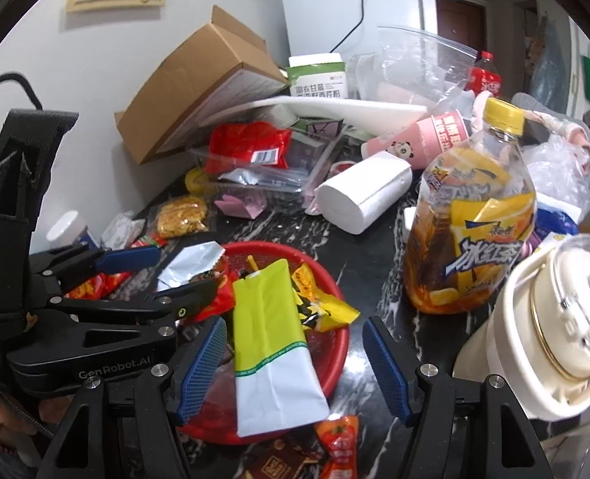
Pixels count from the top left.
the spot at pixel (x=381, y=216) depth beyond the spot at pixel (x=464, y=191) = 20 cm
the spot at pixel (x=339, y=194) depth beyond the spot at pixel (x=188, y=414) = 23 cm
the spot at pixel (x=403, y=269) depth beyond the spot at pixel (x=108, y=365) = 18 cm
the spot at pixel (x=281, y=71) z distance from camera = 47 cm
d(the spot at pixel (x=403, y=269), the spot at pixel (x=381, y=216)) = 11 cm
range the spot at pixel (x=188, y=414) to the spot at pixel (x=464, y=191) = 18 cm
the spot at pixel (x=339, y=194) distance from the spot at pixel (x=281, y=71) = 38 cm
